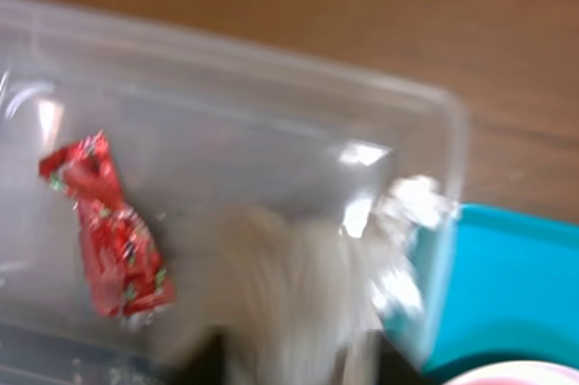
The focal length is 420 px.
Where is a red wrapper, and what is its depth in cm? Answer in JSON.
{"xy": [129, 285], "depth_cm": 26.4}
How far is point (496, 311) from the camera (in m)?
0.29
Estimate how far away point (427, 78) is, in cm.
30.7
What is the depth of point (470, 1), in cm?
30.9
